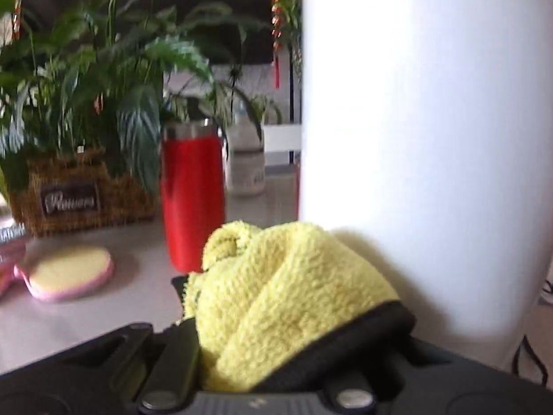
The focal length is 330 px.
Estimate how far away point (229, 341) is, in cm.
8.1
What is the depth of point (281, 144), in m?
2.163
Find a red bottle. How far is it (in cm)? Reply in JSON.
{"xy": [192, 164], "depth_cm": 31.3}
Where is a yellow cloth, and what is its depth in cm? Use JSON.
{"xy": [274, 289], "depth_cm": 8.4}
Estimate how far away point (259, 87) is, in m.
2.155
